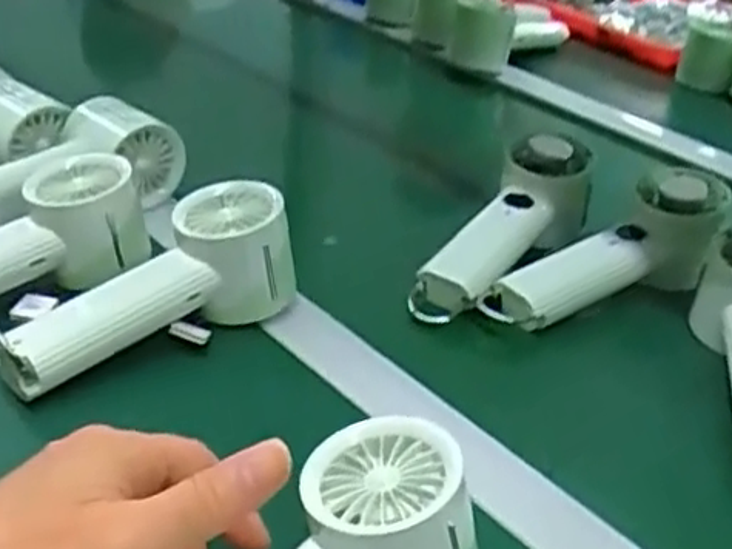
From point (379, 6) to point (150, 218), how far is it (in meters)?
0.528

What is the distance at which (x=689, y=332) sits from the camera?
0.588 meters

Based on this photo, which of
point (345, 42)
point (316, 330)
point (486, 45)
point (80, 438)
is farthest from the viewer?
point (345, 42)

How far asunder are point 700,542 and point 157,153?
416mm

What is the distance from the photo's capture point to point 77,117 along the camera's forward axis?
0.662 metres

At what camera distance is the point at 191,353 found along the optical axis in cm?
54.2

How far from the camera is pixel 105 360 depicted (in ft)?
1.710

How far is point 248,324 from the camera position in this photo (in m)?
0.557

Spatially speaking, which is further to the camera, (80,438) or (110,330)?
(110,330)

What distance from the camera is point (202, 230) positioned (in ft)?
1.741

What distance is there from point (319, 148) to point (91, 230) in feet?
1.804

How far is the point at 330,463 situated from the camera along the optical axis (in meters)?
0.384

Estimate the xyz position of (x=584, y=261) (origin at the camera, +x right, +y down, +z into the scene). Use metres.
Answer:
(0.140, -0.008, 0.611)

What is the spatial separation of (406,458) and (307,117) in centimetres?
71.8

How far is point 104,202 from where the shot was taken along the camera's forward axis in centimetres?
54.8

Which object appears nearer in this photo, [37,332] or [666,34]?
[37,332]

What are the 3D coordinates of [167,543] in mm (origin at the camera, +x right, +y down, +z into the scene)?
(-65, 88, 313)

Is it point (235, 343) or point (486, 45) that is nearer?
point (235, 343)

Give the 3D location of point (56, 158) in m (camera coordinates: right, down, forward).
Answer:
(-0.196, -0.073, 0.607)

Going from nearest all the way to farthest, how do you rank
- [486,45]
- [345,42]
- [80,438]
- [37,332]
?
[80,438], [37,332], [486,45], [345,42]

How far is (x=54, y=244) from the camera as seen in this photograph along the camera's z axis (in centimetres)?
55.7

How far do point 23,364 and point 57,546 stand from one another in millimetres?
199

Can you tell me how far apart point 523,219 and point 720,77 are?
432 mm
